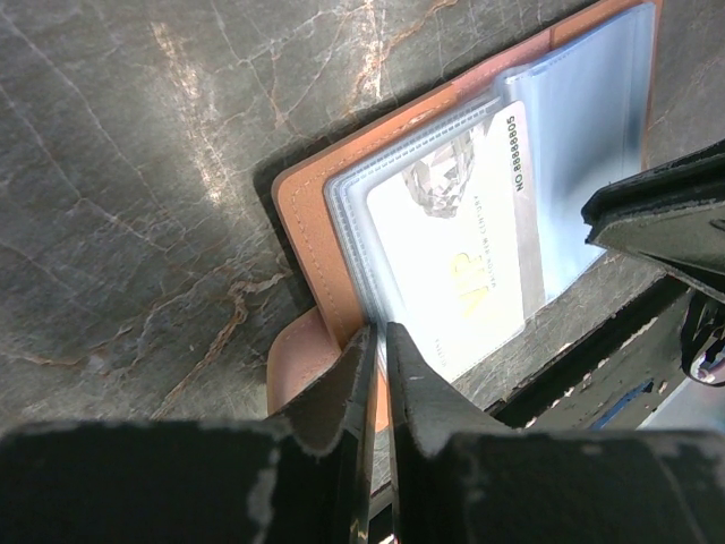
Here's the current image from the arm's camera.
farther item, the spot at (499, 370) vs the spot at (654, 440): the spot at (499, 370)
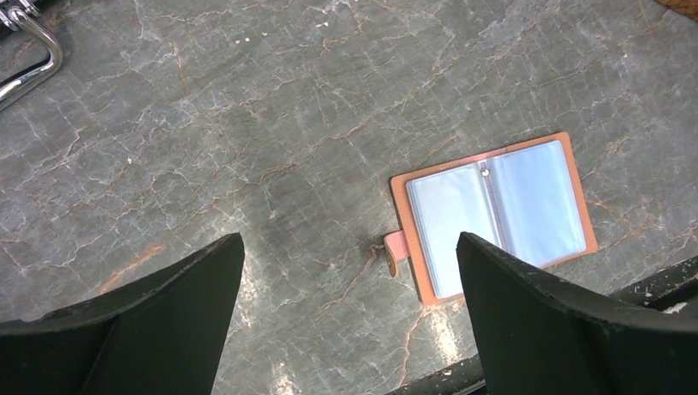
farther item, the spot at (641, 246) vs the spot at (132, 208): the spot at (641, 246)
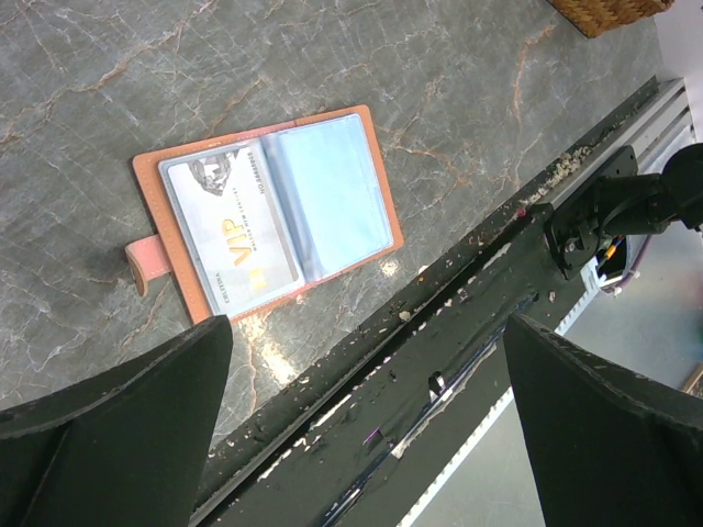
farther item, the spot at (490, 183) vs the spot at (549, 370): the spot at (490, 183)
